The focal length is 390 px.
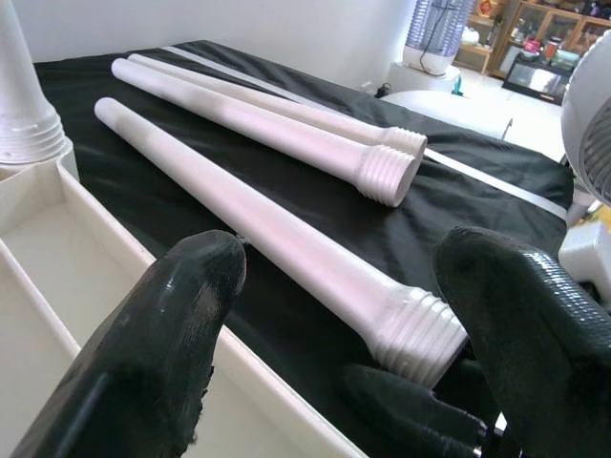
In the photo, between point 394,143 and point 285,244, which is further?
point 394,143

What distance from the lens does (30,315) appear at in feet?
0.60

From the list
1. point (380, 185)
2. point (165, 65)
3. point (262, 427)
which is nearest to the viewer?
point (262, 427)

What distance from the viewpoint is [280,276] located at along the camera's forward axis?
254mm

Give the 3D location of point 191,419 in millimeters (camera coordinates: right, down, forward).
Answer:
(-22, 36, 71)

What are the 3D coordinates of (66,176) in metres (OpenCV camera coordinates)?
(-0.157, -0.032, 0.248)

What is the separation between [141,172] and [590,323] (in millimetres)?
328

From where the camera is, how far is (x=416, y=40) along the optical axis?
51.09 inches

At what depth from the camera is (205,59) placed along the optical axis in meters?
0.62

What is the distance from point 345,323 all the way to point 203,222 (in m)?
0.13

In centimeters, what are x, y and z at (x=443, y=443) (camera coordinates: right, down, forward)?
(6.0, 9.6, 16.8)

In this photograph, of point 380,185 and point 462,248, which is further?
point 380,185

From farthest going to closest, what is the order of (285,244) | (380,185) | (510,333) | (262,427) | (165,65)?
(165,65) → (380,185) → (285,244) → (262,427) → (510,333)

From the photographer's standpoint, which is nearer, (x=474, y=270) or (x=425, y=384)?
(x=474, y=270)

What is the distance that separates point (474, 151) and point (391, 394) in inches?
15.61

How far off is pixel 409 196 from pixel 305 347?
0.666 feet

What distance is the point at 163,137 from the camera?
32.9 centimetres

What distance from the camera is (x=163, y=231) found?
26.4 centimetres

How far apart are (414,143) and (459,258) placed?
0.965 ft

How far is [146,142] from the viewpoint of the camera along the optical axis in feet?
1.08

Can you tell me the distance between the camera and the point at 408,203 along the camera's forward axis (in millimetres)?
351

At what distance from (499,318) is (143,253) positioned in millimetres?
183

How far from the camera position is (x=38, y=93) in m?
0.25
